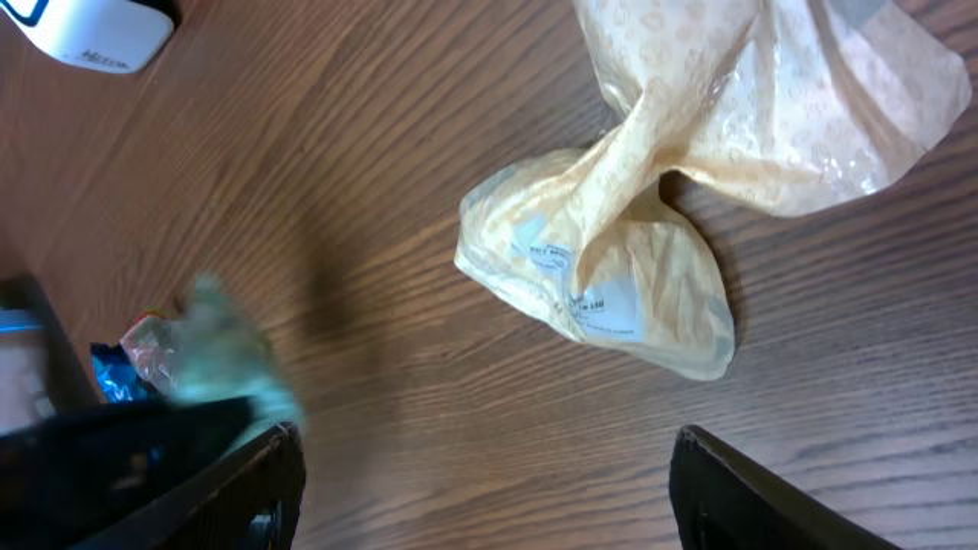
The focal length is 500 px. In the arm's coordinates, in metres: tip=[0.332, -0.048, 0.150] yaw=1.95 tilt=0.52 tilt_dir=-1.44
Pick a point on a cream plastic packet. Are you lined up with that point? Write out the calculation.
Cream plastic packet: pixel (786, 98)
Going straight down, the gripper lands at: (625, 294)
Offset right in the picture ≈ 0.041 m
Offset up in the picture ≈ 0.069 m
Picture right, in the arm's axes = (cos(yaw), sin(yaw)) = (cos(1.95), sin(1.95)) = (-0.370, 0.929)
Picture up, in the arm's axes = (-sin(yaw), cos(yaw)) = (-0.929, -0.370)
Move = offset right × picture right + offset up × picture up = 0.041 × (-0.370, 0.929) + 0.069 × (-0.929, -0.370) = (-0.079, 0.013) m
New position = tip + move = (0.332, -0.048) + (-0.079, 0.013) = (0.253, -0.035) m
Length of the move = √((-0.079)² + 0.013²) = 0.080 m
Lined up (within 0.02 m)? 0.080 ≥ 0.02, so no
